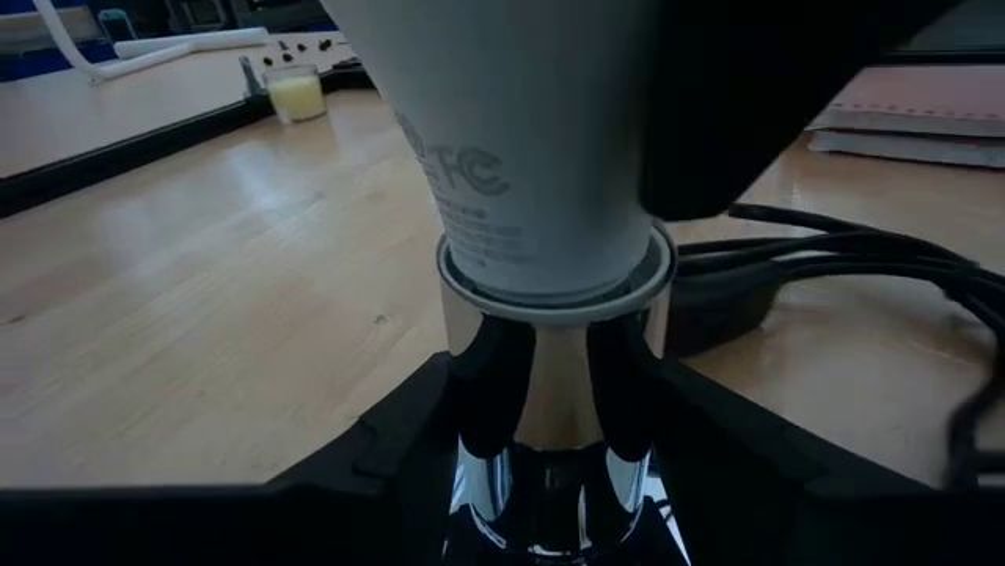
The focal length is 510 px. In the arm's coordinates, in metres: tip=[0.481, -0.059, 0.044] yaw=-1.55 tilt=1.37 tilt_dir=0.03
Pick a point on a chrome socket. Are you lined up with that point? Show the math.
Chrome socket: pixel (550, 392)
Spot straight below the gripper: (552, 504)
Offset right in the picture ≈ -0.002 m
Offset up in the picture ≈ -0.021 m, ignoring height (the point only appears above the landing spot because of the viewpoint)
Picture right, in the arm's axes = (cos(yaw), sin(yaw)) = (cos(-1.55), sin(-1.55)) = (0.021, -1.000)
Picture up, in the arm's axes = (-sin(yaw), cos(yaw)) = (1.000, 0.021)
Move = offset right * picture right + offset up * picture up = -0.002 * (0.021, -1.000) + (-0.021) * (1.000, 0.021) = (-0.021, 0.002) m
Goal = tip + move = (0.481, -0.059) + (-0.021, 0.002) = (0.460, -0.057) m
Distance to move = sqrt((-0.021)^2 + 0.002^2) = 0.021 m
Lined up (within 0.02 m)? 0.021 >= 0.02, so no
